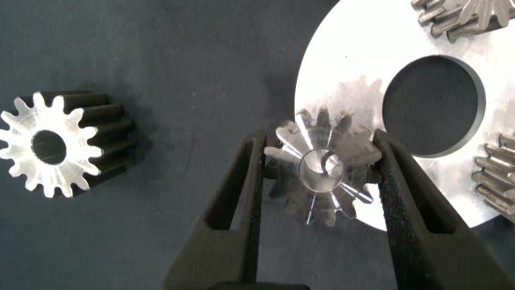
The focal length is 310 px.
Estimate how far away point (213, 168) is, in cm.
16.8
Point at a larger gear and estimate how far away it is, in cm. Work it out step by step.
Position in the image: (66, 139)
Endpoints: (63, 93), (67, 196)
Apparent size = √((67 − 63)² + (196 − 93)²) = 103 px
True size ≈ 4.8 cm
Distance = focal length × true size ÷ apparent size = 310 × 4.8 ÷ 103 = 14.4 cm
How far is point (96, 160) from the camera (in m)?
0.142
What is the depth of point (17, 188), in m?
0.175
